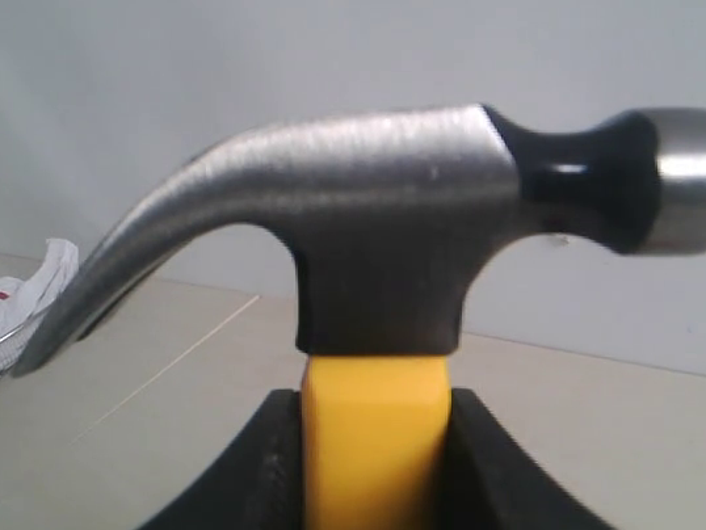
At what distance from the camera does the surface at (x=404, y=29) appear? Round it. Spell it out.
forty-seven centimetres
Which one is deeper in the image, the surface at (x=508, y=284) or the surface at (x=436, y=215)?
the surface at (x=508, y=284)
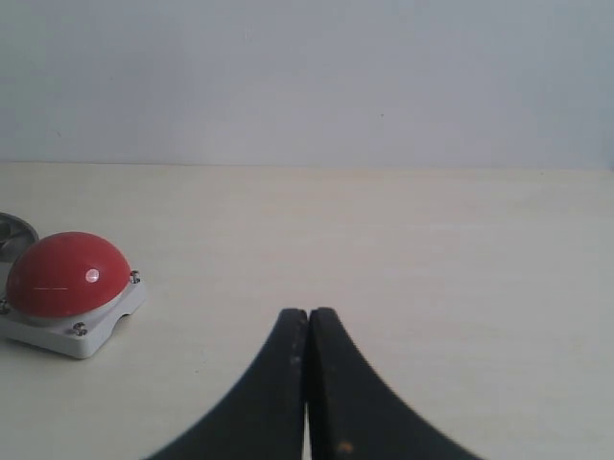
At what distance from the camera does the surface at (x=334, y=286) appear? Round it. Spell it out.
forty-six centimetres
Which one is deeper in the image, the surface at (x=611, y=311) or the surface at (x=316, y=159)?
the surface at (x=316, y=159)
